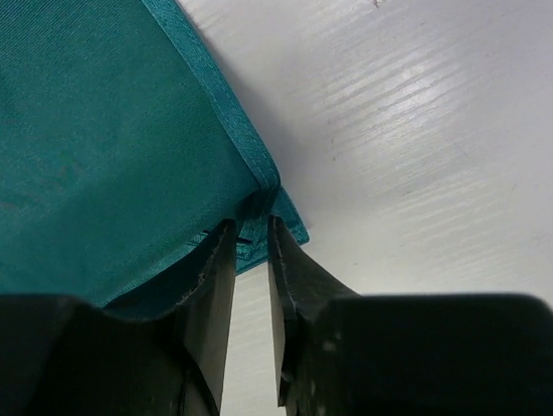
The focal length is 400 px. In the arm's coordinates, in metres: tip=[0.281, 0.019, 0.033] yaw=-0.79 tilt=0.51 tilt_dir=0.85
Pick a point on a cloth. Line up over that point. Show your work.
Cloth: pixel (101, 144)
Spot straight below the gripper: (252, 219)
Gap right in the picture ≈ -0.055 m
Gap up in the picture ≈ 0.032 m
Picture right, in the arm's axes = (cos(yaw), sin(yaw)) = (cos(-0.79), sin(-0.79)) = (0.704, -0.710)
Picture up, in the arm's axes = (-sin(yaw), cos(yaw)) = (0.710, 0.704)
Move = gap right × picture right + gap up × picture up = -0.055 × (0.704, -0.710) + 0.032 × (0.710, 0.704) = (-0.016, 0.062) m
Goal = tip + move = (0.281, 0.019) + (-0.016, 0.062) = (0.265, 0.081) m
Distance to move = √((-0.016)² + 0.062²) = 0.064 m
Lined up before moving (within 0.02 m)? 0.064 ≥ 0.02, so no
